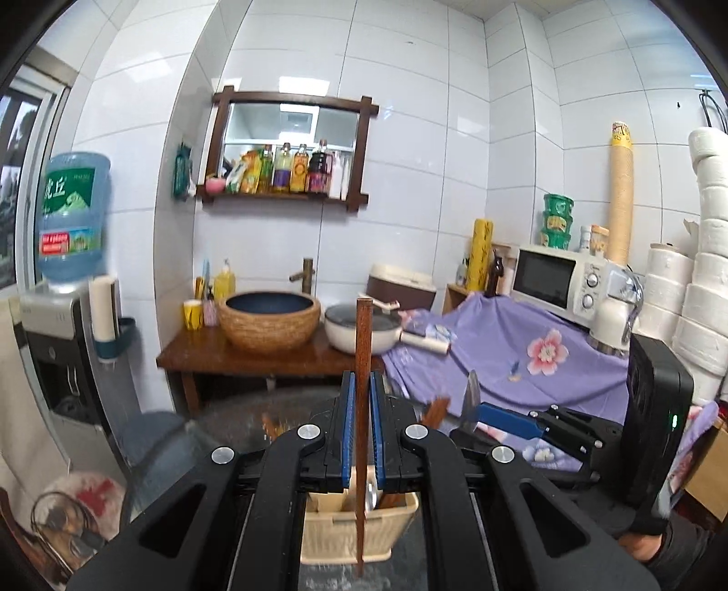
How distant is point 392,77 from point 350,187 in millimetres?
692

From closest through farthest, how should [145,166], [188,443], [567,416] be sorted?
[567,416], [188,443], [145,166]

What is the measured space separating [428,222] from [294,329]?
0.88 metres

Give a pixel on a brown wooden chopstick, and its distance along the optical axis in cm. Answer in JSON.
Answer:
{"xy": [363, 337], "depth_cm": 11.7}

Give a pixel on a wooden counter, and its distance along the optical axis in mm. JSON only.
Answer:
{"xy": [252, 360], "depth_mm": 851}

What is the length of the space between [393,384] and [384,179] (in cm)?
92.9

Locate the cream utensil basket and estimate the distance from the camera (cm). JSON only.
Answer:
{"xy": [351, 532], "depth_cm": 23.7}

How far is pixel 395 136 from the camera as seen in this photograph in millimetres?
1189

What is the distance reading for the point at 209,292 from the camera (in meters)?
1.09

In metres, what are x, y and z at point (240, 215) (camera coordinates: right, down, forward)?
(-0.551, -0.404, 1.113)

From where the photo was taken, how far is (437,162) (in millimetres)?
1274

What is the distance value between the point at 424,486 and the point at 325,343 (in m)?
1.01

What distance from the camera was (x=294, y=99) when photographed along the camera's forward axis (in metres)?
0.97

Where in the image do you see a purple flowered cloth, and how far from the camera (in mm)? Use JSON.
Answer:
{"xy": [514, 359], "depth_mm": 900}

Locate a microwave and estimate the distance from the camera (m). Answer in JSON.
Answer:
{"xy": [569, 282], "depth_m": 0.813}

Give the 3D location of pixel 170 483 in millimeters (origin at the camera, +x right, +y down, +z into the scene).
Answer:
(-343, 316, 330)

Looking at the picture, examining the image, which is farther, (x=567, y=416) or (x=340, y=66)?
(x=340, y=66)

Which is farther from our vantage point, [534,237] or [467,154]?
[467,154]

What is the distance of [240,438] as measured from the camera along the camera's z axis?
0.51m

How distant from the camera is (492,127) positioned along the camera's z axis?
4.130 feet

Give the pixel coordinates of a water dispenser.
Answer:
(64, 291)

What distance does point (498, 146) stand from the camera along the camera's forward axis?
1243mm

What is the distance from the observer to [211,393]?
1014mm
